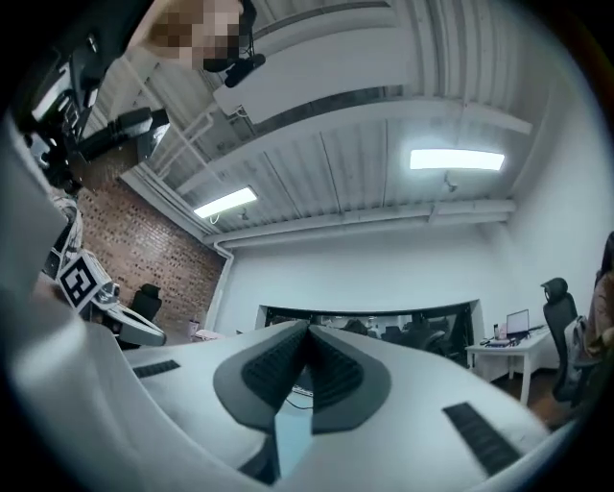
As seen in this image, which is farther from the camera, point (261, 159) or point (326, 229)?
point (326, 229)

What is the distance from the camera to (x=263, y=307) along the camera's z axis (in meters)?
2.260

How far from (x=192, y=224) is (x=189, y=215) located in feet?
0.833

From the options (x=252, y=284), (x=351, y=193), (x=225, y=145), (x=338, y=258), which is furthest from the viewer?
(x=252, y=284)

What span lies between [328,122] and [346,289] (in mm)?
1909

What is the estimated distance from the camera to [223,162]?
4.458 feet

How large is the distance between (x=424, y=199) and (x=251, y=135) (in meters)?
2.418

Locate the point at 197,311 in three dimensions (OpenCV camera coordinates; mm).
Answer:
(-2172, 1331, 2287)

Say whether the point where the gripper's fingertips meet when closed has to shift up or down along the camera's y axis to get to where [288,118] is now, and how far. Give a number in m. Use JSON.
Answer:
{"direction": "up", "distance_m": 1.283}

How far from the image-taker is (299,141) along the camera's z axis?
1.370 metres

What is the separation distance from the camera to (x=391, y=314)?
1.607 metres

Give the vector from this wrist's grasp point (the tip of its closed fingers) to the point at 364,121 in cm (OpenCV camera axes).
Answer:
(47.4, -107.0, 84.0)

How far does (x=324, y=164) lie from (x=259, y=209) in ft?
4.258

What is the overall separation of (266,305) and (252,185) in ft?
6.057

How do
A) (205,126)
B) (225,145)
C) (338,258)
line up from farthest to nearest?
(338,258), (225,145), (205,126)

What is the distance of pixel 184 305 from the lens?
2.094 metres

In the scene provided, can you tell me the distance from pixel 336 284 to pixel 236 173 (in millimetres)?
2064

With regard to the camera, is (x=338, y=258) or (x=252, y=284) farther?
(x=252, y=284)

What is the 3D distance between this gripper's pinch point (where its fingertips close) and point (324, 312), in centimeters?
201.8

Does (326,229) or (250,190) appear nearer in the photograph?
(250,190)

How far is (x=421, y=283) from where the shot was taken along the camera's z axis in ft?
5.115

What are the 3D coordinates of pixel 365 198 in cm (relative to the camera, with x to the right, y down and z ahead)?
(81.6, -65.0, 193.6)

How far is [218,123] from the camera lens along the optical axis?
114.4 centimetres

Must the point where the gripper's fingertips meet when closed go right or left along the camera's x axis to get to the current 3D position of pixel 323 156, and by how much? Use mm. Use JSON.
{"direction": "right", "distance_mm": 189}

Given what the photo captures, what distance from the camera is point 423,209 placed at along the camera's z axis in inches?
57.10

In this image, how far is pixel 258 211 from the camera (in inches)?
92.68

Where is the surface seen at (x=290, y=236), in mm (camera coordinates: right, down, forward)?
(-266, -109, 2179)
